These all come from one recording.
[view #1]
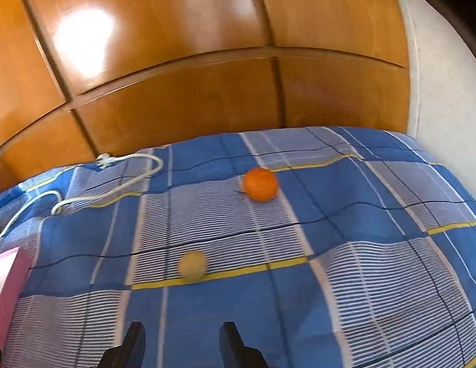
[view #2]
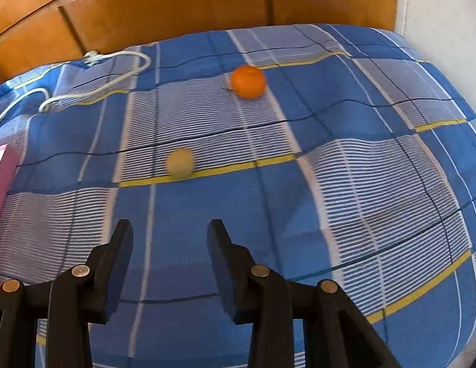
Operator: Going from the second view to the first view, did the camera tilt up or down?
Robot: Up
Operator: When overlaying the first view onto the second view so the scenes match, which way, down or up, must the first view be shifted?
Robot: Up
